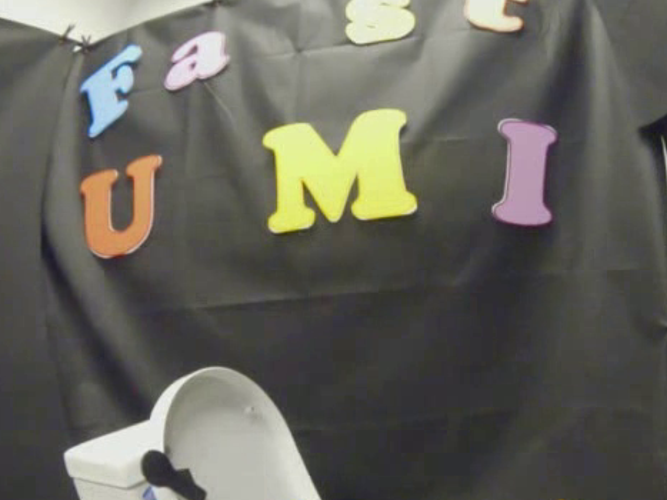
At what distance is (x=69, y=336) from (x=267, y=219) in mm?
868

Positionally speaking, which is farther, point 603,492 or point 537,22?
point 537,22

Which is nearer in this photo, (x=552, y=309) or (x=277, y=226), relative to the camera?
(x=552, y=309)

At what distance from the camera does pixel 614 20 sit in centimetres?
91.5

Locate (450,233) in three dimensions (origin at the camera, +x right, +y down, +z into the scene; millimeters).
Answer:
(292, -52, 1142)

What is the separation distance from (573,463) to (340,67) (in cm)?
143.1

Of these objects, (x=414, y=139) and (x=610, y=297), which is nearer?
(x=610, y=297)

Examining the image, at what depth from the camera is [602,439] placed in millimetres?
949

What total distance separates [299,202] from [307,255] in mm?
167

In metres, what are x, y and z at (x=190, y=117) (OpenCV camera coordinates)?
(-0.473, -0.497, 1.376)

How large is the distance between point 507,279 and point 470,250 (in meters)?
0.127

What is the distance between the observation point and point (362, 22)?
4.058 feet

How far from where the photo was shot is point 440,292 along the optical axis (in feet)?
3.779

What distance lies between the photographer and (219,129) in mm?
1334

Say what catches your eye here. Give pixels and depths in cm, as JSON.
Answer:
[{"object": "cistern", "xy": [116, 497], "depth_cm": 42.4}, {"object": "toilet lid", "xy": [233, 440], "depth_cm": 67.6}]

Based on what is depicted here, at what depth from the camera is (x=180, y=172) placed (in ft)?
4.469

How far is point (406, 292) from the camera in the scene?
117.6 cm

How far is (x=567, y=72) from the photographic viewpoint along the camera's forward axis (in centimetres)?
106.5
